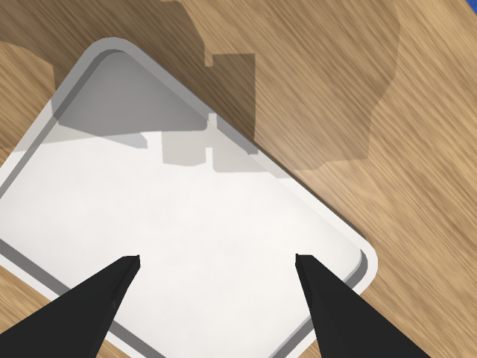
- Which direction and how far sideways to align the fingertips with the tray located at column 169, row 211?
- Close to 4.2 cm left.
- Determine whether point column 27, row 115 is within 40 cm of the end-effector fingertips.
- Yes
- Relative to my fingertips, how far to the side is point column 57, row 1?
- My estimate is 11.0 cm left.
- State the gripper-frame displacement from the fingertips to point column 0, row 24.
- Go 14.9 cm left, 10.8 cm up and 12.3 cm forward.
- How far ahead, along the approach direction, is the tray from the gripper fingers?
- 11.8 cm in the pointing direction.
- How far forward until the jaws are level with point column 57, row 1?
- Looks like 12.4 cm.
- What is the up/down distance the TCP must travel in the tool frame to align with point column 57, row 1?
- Nudge it 12.2 cm up.
